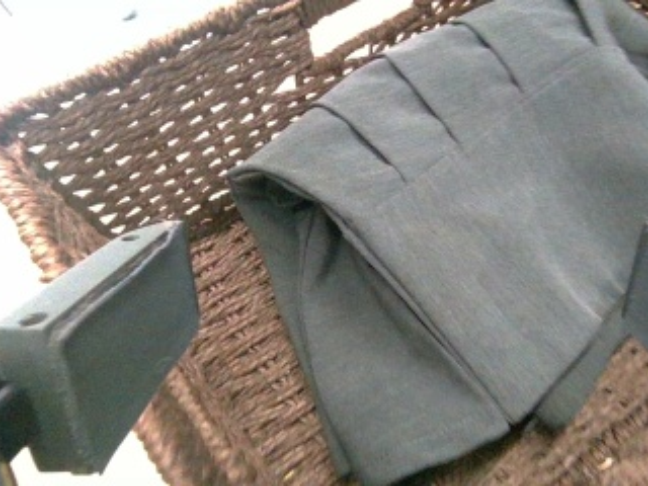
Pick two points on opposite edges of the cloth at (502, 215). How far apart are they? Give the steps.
True size ~ 18.5 cm
Edge pixels: (379, 60), (596, 332)
Apparent size = sqrt((596 - 379)**2 + (332 - 60)**2) = 348 px
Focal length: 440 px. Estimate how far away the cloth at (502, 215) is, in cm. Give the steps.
Depth = focal length * true size / apparent size = 440 * 18.5 / 348 = 23.4 cm
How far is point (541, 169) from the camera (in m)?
0.242
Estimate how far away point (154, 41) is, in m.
0.197
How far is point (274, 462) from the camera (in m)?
0.216
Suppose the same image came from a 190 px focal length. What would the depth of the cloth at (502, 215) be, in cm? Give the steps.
Depth = focal length * true size / apparent size = 190 * 18.5 / 348 = 10.1 cm
